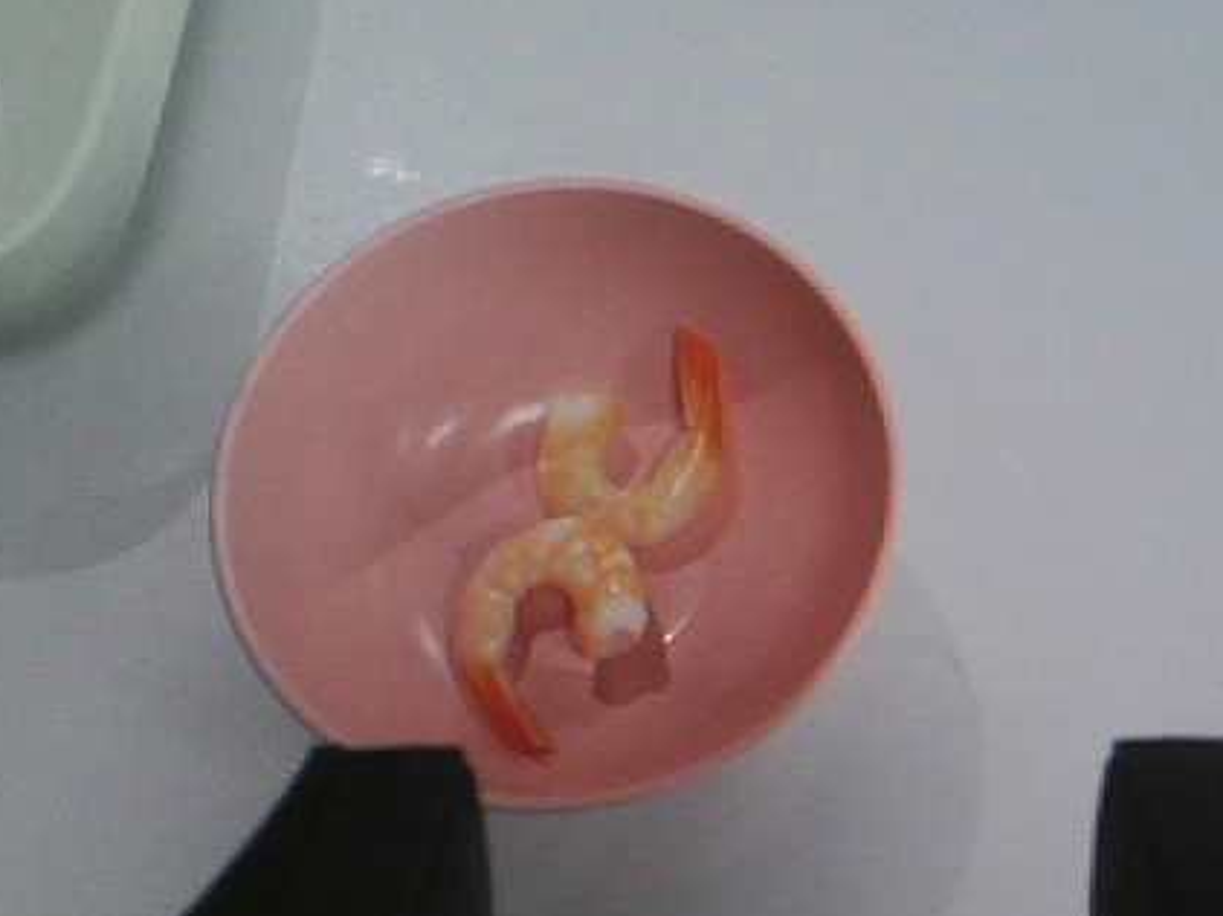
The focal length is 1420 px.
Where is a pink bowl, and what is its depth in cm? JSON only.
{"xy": [378, 444], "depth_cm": 31.7}
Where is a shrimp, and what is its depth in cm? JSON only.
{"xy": [578, 555], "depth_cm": 31.8}
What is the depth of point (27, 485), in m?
0.343
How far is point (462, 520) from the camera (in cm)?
32.9
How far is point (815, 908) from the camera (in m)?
0.307
